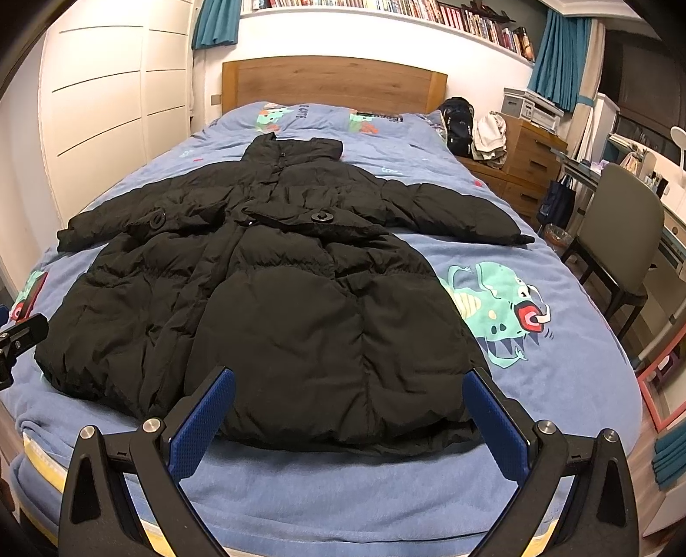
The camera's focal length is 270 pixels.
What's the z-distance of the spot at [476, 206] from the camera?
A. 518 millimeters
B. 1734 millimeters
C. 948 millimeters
A. 518 millimeters

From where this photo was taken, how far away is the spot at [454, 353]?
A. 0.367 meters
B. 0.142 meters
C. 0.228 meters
C. 0.228 meters

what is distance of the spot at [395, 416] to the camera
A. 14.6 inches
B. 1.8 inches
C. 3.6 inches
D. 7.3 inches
D. 7.3 inches

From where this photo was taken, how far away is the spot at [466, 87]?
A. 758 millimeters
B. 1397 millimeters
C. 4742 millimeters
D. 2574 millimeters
B. 1397 millimeters

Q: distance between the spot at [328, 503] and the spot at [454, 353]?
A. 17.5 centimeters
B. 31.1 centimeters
A. 17.5 centimeters

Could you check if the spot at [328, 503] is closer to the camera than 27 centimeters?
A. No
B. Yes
B. Yes

